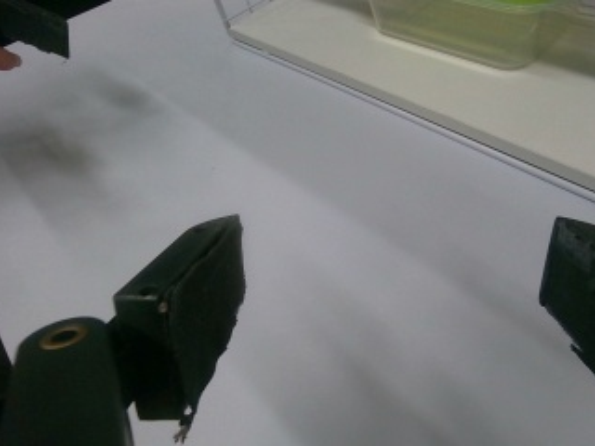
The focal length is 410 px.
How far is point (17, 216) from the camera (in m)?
0.27
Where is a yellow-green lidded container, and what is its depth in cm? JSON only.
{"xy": [465, 28], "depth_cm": 26.3}
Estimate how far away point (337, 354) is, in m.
0.18
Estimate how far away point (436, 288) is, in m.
0.19
